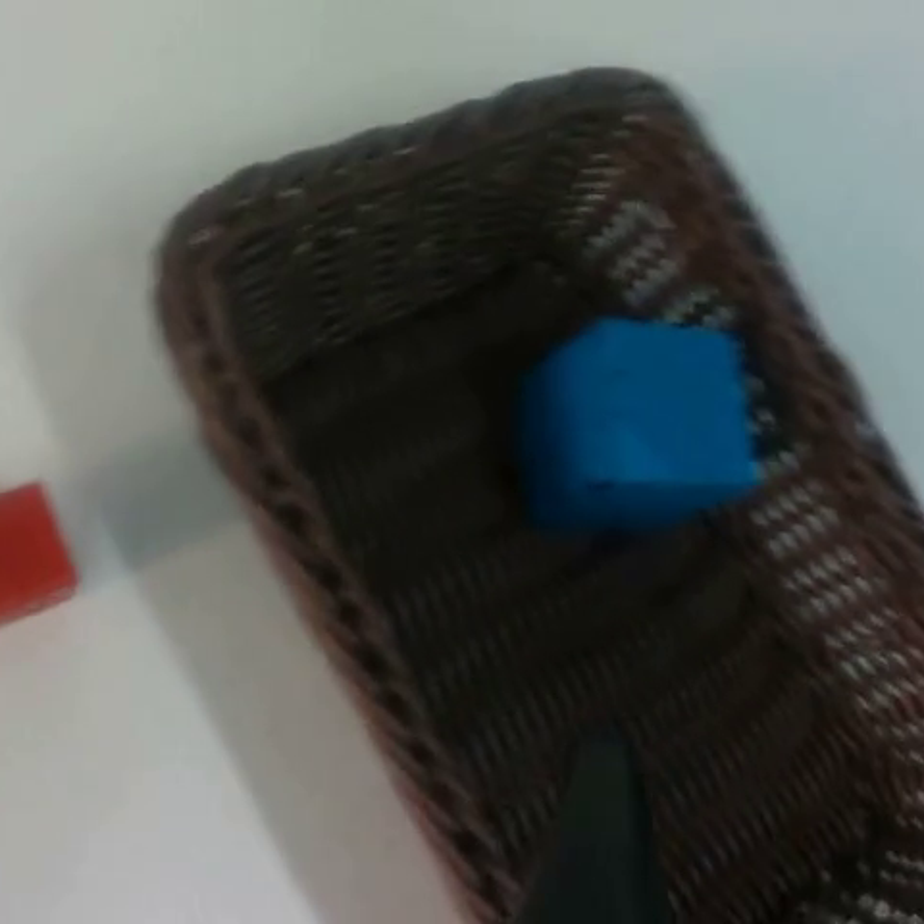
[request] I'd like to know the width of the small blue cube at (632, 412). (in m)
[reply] roughly 0.067 m
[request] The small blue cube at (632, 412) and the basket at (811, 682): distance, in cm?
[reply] Approximately 12.7 cm.
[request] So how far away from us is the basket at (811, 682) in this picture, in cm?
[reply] Its depth is about 39.4 cm.
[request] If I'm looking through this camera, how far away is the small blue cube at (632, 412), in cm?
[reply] Approximately 32.9 cm.
